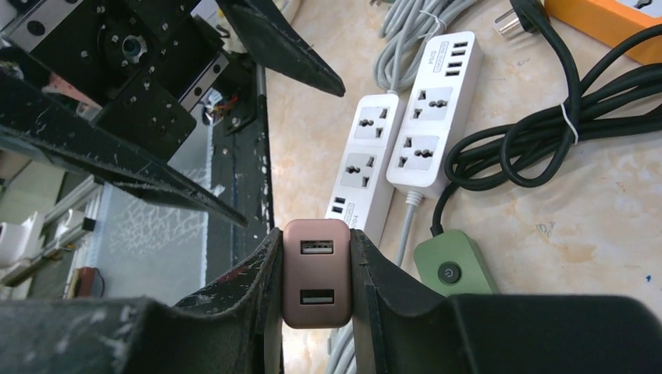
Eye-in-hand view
The distance between the camera and the spot at (559, 291) comes out to 23.1 centimetres.
Checking the spot at (3, 197) against the spot at (490, 84), the farther from the camera turns out to be the spot at (3, 197).
Measured point to point, the spot at (25, 272) and the spot at (58, 316) are 112.2 centimetres apart.
The distance from the camera to the spot at (25, 272) exceeds that to the spot at (316, 322) by 72.5 centimetres.
